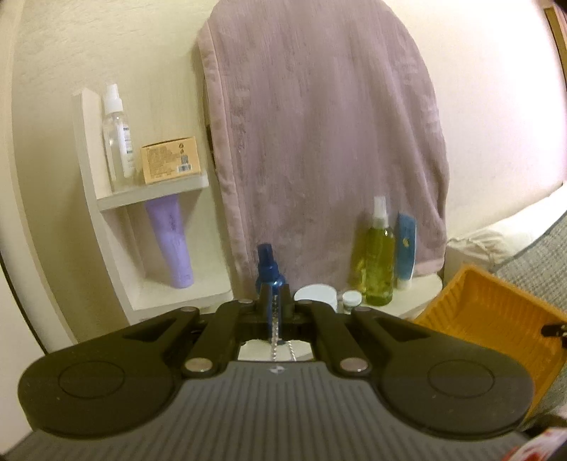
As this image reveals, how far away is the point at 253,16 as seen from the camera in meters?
0.27

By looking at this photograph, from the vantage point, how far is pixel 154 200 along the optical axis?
250 mm

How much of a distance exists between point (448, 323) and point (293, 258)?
302mm

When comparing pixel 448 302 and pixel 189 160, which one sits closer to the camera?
pixel 189 160

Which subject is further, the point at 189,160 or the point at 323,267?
the point at 323,267

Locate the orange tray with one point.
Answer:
(496,319)

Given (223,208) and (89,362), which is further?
(223,208)

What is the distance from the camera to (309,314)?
9.7 centimetres

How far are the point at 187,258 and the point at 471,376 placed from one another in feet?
0.94

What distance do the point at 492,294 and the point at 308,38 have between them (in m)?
0.49

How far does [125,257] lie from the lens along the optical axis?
0.26 metres

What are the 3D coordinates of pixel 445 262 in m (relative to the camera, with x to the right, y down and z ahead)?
(0.398, 0.089, 0.529)

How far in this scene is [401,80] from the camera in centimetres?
35.2

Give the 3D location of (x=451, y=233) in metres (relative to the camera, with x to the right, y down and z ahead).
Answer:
(0.410, 0.022, 0.526)

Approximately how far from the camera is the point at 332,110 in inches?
13.03

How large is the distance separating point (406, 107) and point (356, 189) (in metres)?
0.17

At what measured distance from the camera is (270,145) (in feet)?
1.05

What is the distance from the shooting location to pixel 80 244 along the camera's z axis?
0.30 meters

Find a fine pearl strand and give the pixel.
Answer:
(274,331)
